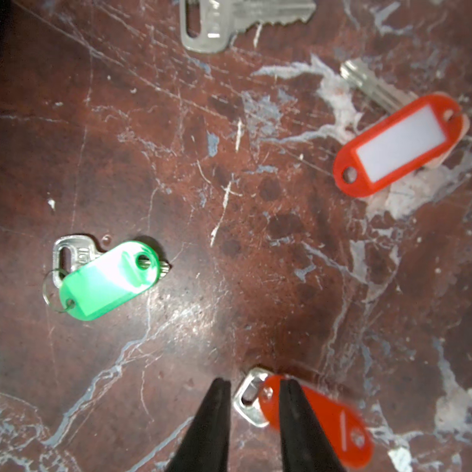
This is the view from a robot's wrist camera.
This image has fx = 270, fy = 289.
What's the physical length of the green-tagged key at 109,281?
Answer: Around 5.0 cm.
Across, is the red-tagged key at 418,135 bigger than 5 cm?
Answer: No.
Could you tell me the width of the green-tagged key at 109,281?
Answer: Around 2.2 cm.
